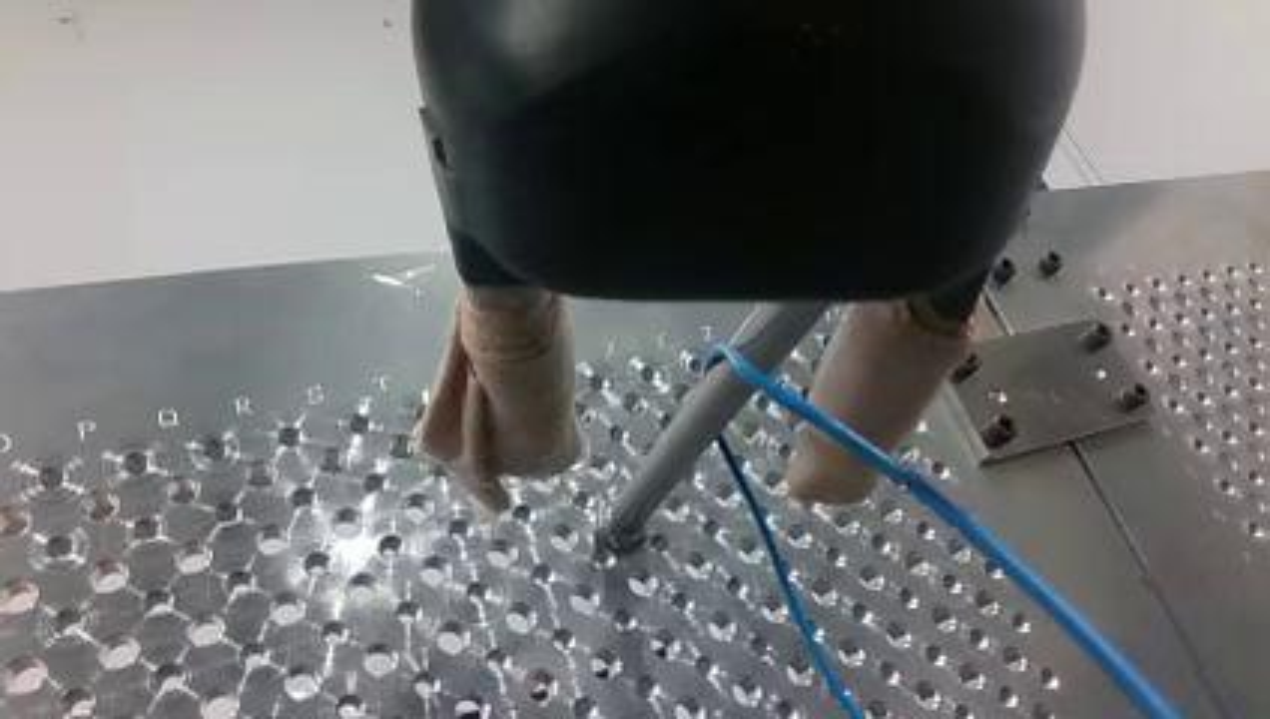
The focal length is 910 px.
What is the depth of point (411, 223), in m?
1.155
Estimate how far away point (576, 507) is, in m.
0.288
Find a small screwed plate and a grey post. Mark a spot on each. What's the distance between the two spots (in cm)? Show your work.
Small screwed plate: at (1049, 390), depth ≈ 37.7 cm
Grey post: at (705, 417), depth ≈ 22.2 cm
Difference in the image plane ≈ 15.2 cm
Depth difference = 37.7 - 22.2 = 15.5 cm
Total distance = sqrt(difference in the image plane^2 + depth difference^2) = sqrt(15.2^2 + 15.5^2) = 21.7 cm
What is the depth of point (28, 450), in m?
0.245
